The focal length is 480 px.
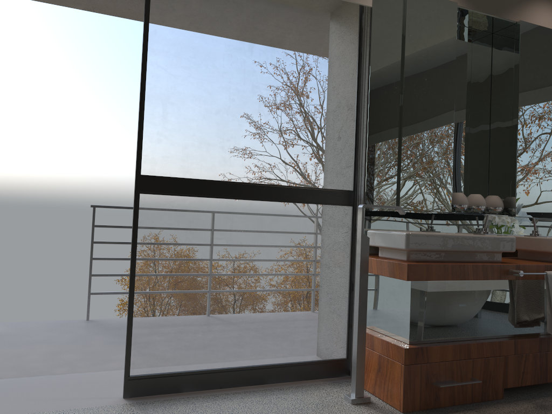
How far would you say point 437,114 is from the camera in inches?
116

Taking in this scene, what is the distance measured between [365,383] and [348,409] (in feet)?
0.99

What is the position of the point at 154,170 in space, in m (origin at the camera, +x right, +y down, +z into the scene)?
(-1.22, -0.32, 4.83)

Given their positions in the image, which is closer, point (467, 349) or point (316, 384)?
point (467, 349)

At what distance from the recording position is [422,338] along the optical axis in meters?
2.38

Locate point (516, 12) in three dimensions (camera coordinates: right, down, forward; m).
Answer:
(1.64, -1.29, 3.26)

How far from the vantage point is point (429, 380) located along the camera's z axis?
7.64ft

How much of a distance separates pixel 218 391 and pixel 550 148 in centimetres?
272

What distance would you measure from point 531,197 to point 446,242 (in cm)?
119

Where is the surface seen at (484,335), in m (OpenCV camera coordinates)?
(1.11, 0.70, 2.54)

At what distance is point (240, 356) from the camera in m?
6.74

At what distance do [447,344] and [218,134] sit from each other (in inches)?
124

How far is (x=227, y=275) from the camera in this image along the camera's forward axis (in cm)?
807

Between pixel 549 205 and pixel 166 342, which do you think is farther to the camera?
pixel 166 342

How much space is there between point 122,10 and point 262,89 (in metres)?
1.90

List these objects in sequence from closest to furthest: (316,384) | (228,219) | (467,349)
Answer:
(467,349)
(316,384)
(228,219)

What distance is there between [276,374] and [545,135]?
96.0 inches

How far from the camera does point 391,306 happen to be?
249 cm

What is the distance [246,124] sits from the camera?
4942mm

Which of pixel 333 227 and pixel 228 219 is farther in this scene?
pixel 333 227

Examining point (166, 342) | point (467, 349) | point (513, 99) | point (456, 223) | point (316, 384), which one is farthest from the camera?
point (166, 342)

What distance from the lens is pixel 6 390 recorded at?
2333mm

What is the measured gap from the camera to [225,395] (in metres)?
2.39
